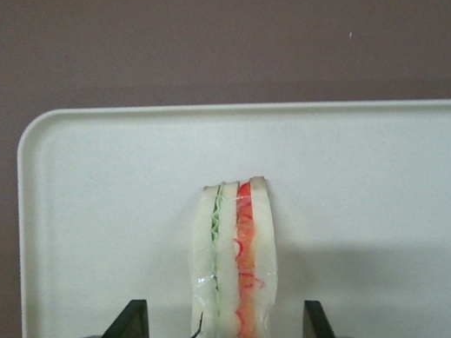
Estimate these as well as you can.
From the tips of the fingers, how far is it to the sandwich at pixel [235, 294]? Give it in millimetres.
~33 mm
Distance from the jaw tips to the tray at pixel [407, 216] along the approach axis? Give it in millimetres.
~87 mm
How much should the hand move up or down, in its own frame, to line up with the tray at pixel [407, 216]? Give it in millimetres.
29 mm up
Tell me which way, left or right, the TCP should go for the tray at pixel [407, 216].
Right
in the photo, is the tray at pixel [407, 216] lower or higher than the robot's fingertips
Higher
